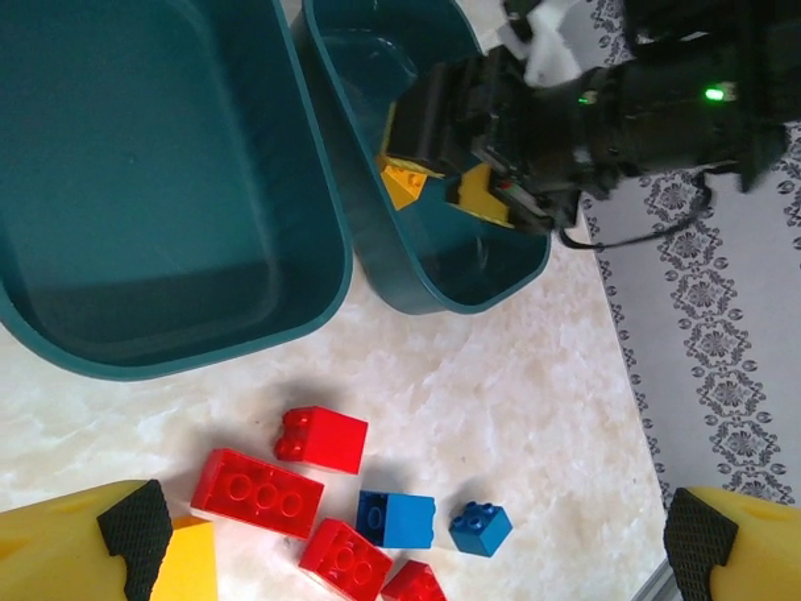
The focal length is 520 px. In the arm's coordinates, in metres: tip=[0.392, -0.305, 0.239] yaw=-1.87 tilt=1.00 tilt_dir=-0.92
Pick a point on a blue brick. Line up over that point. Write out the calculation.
Blue brick: pixel (481, 527)
Going straight down, the gripper lands at: (115, 489)
Offset right in the picture ~ 0.230 m
Offset up in the picture ~ -0.026 m
Picture right, in the arm's axes = (cos(yaw), sin(yaw)) = (cos(-1.87), sin(-1.87)) = (-0.295, -0.956)
Picture up, in the arm's axes = (-sin(yaw), cos(yaw)) = (0.956, -0.295)
Move = offset right * picture right + offset up * picture up = 0.230 * (-0.295, -0.956) + (-0.026) * (0.956, -0.295) = (-0.093, -0.212) m
Goal = tip + move = (0.392, -0.305) + (-0.093, -0.212) = (0.299, -0.517) m
Length of the move = sqrt((-0.093)**2 + (-0.212)**2) = 0.232 m
Lined up before the move (within 0.02 m)? 0.232 >= 0.02, so no
